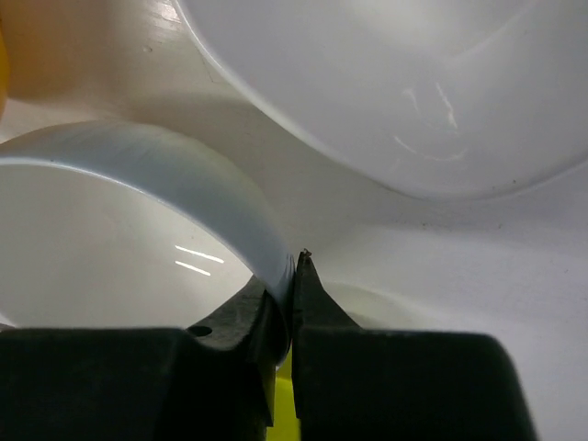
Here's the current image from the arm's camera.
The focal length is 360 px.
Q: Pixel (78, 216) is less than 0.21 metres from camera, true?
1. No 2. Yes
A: 2. Yes
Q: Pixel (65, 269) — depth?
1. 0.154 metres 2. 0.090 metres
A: 1. 0.154 metres
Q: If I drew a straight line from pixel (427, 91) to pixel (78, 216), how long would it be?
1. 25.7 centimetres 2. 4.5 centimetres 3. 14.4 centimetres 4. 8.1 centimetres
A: 3. 14.4 centimetres
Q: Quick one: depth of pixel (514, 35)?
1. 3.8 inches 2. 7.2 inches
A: 1. 3.8 inches
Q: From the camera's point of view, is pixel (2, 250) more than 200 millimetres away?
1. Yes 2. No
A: 2. No
